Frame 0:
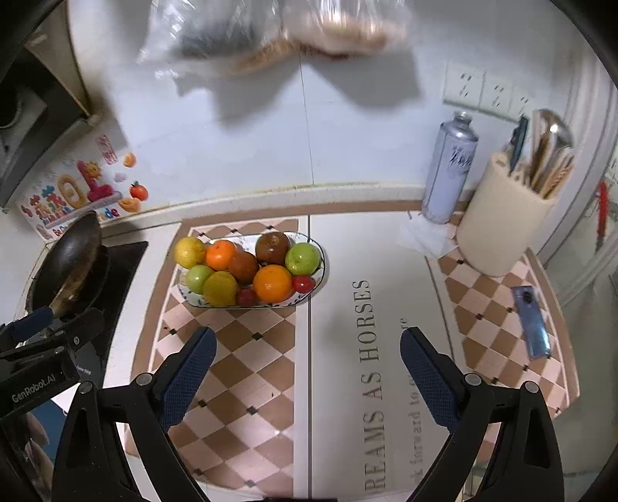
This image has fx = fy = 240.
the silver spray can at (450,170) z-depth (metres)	0.366
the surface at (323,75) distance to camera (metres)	0.312
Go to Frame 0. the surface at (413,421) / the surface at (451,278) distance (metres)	0.263
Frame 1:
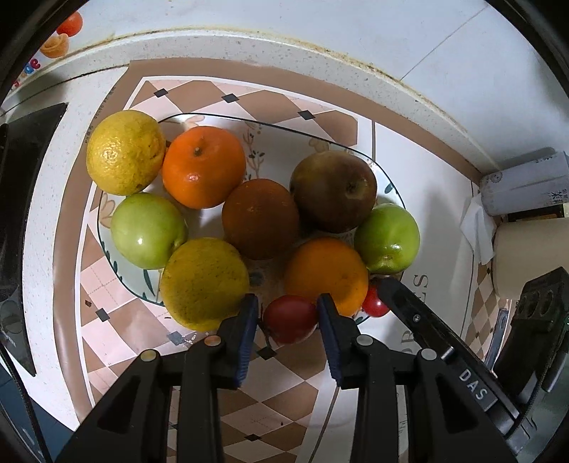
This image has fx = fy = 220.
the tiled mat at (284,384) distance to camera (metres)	0.182
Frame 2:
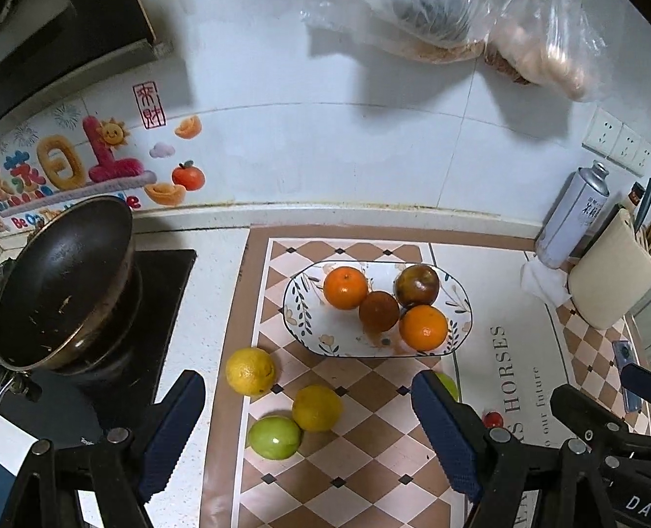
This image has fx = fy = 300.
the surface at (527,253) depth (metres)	0.533
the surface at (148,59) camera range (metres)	0.237
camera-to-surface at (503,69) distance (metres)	0.287
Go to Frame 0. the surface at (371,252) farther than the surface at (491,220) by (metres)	0.126
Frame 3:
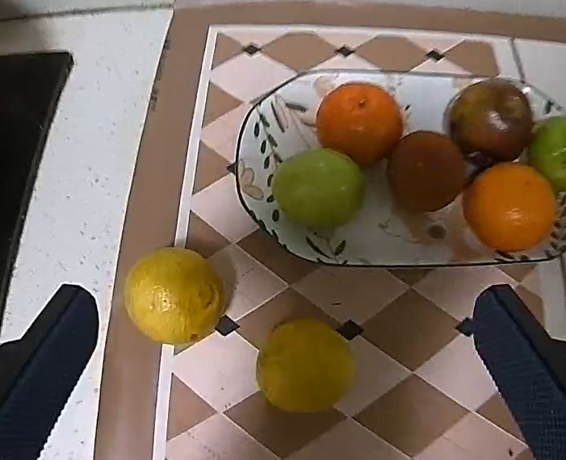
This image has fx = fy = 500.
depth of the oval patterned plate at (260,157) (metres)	0.359
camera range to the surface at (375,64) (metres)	0.408
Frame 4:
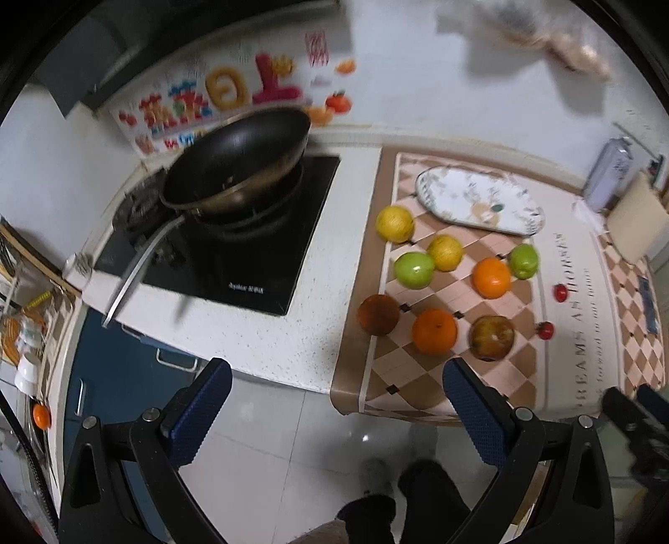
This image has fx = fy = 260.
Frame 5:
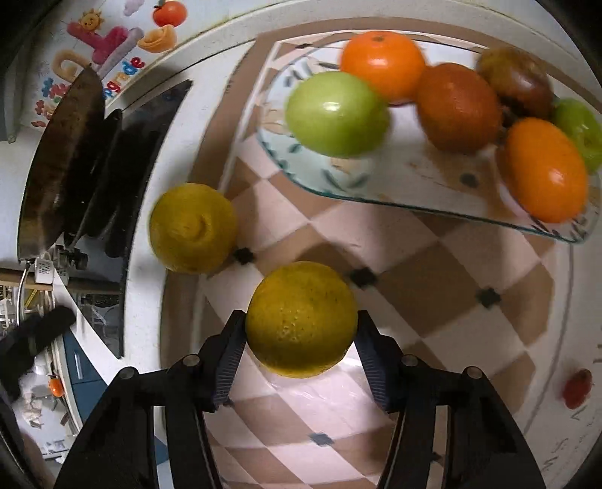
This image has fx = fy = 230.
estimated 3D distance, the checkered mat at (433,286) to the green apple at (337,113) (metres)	0.108
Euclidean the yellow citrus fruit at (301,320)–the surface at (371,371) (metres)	0.037
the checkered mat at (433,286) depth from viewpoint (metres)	0.119
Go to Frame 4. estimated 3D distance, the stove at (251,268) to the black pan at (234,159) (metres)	0.271
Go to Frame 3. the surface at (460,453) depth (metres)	0.297
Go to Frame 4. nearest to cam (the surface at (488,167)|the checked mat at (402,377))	checked mat at (402,377)
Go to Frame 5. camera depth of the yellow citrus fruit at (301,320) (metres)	0.094
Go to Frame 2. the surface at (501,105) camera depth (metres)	0.358
